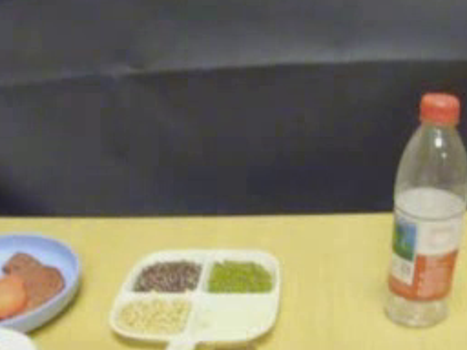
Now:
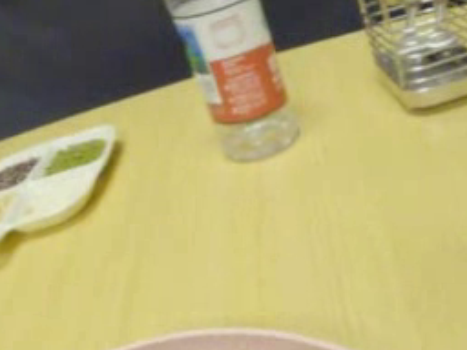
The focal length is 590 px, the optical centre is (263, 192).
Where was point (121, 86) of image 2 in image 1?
[251, 202]
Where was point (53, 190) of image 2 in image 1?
[230, 310]
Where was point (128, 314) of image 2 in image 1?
out of view
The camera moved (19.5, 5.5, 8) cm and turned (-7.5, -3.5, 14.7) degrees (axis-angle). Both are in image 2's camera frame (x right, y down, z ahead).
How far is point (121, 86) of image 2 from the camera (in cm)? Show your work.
Match in image 1: (251, 202)
Lens distortion: too large to triangulate
Depth by eye ≈ 77.6 cm
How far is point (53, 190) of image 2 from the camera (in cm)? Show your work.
Match in image 1: (230, 310)
Lens distortion: too large to triangulate
Depth by eye ≈ 47.0 cm
